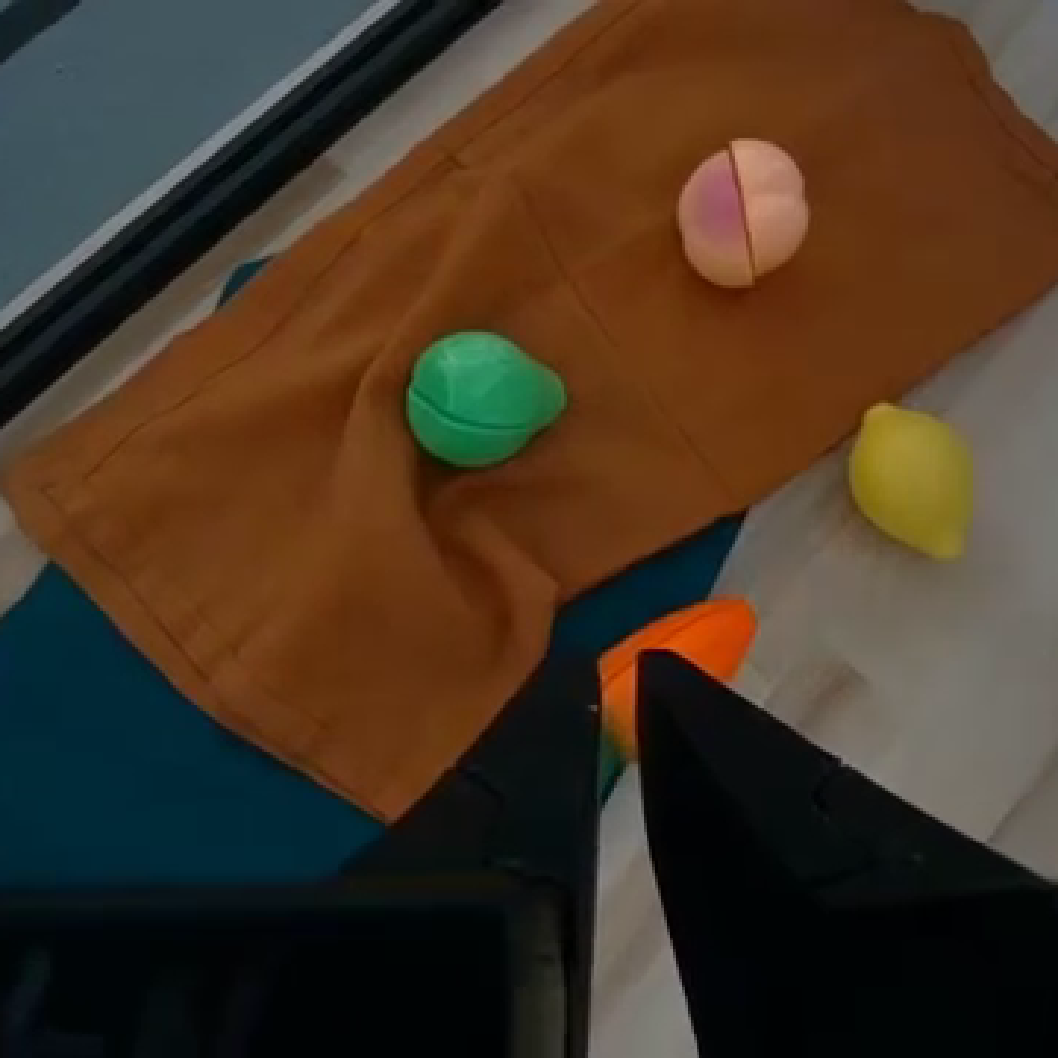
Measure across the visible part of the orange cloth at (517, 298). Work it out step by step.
Real size ≈ 20.3 cm
Endpoints: (405, 160), (699, 524)
Size in pixels = √((699 − 405)² + (524 − 160)²) = 468 px
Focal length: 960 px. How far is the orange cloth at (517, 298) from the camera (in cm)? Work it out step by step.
Depth = focal length × real size / size in pixels = 960 × 20.3 / 468 = 41.6 cm
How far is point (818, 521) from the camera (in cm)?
38.1
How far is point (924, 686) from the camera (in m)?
0.365
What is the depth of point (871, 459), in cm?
35.9
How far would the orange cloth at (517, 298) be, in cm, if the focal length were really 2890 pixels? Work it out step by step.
Depth = focal length × real size / size in pixels = 2890 × 20.3 / 468 = 125.4 cm
